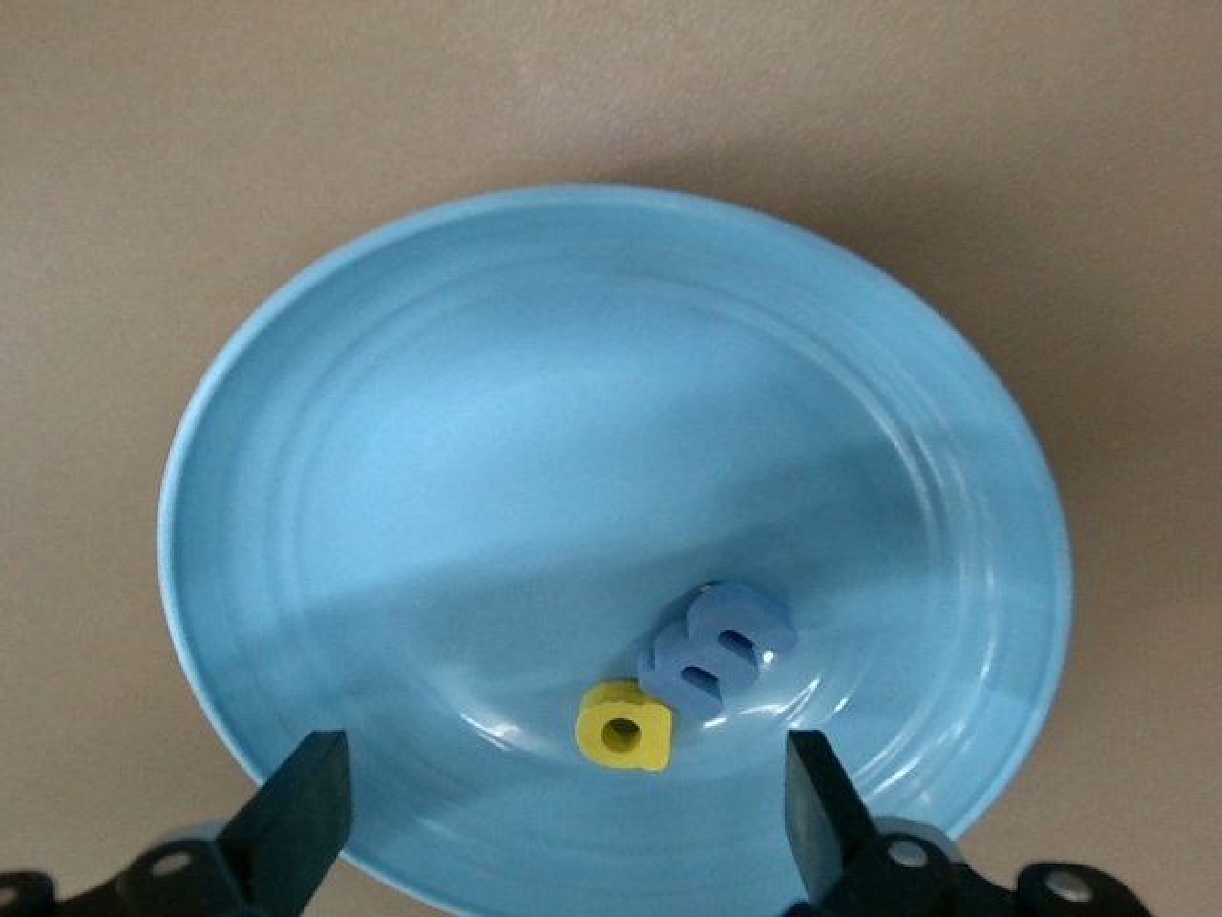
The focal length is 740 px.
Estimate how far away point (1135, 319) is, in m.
0.15
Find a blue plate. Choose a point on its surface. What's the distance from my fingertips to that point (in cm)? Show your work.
Where the fingertips would meet: pixel (570, 746), depth ~ 16.4 cm
Blue plate: pixel (478, 459), depth ~ 17.0 cm
Forward = object depth - fingertip depth = 17.0 - 16.4 = 0.6 cm
Right of the fingertips ~ -2.1 cm
Down from the fingertips ~ -6.4 cm
Distance = sqrt(forward**2 + right**2 + down**2) = sqrt(0.6**2 + (-2.1)**2 + (-6.4)**2) = 6.8 cm
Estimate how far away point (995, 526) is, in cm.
14.9
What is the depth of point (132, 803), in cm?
23.1
